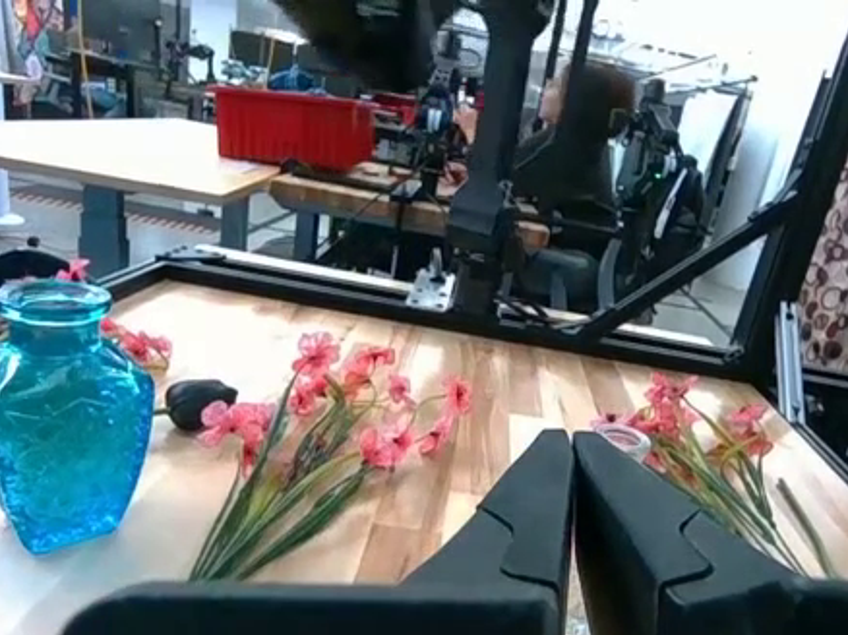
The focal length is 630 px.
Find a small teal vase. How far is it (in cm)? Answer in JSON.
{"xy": [57, 395], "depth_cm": 29.3}
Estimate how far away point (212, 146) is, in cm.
208.8
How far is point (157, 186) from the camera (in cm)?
134.0
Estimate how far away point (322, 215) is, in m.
1.88
